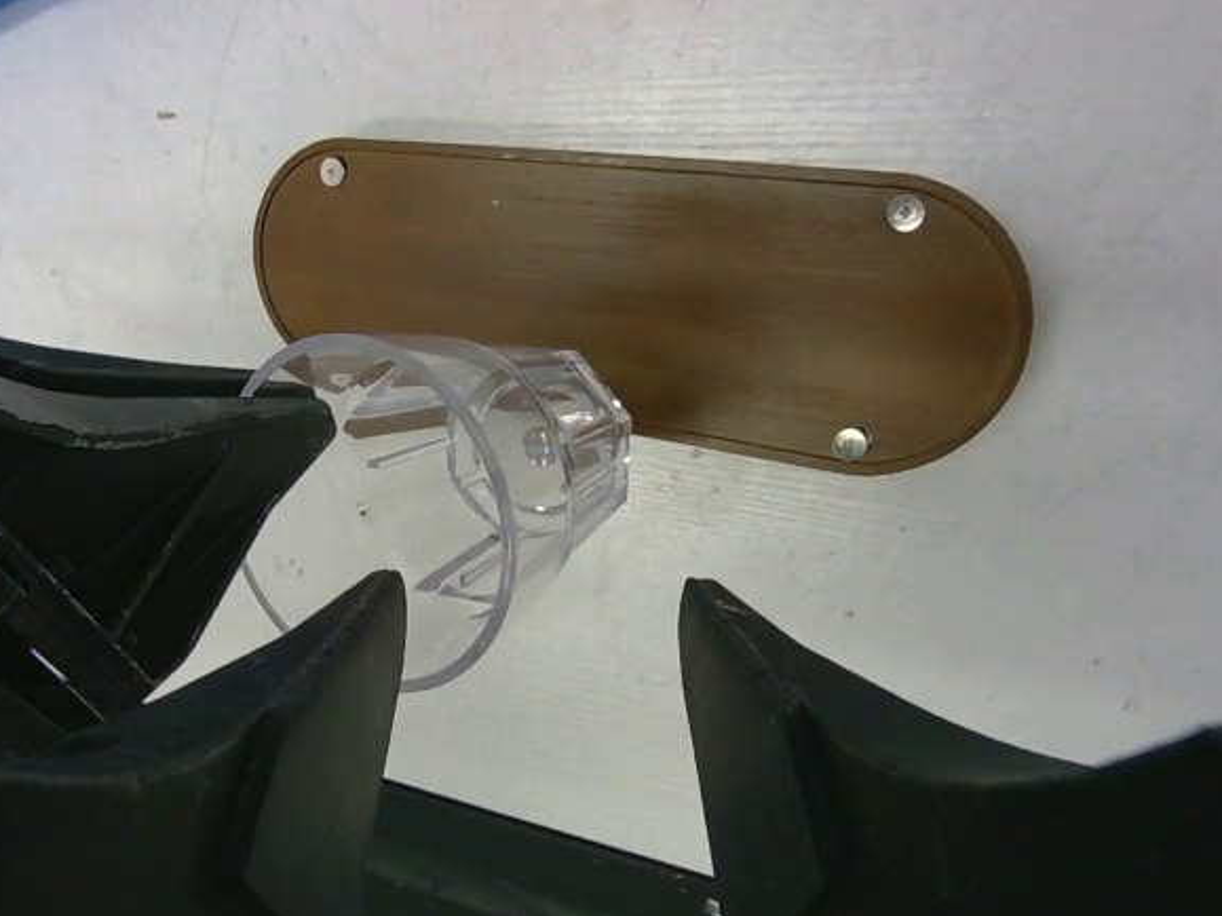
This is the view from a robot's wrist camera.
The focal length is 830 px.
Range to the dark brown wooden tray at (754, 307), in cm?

28.9

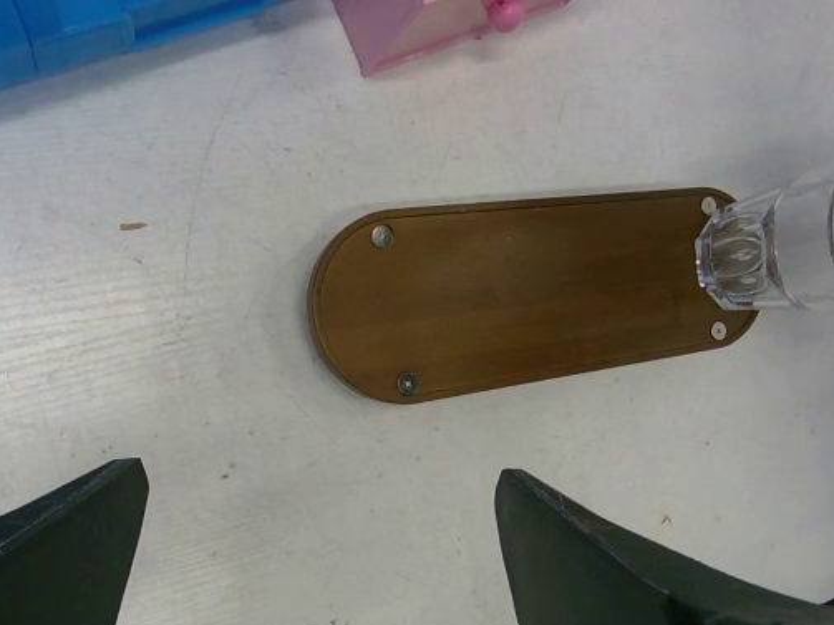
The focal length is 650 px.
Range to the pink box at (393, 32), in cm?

31.2

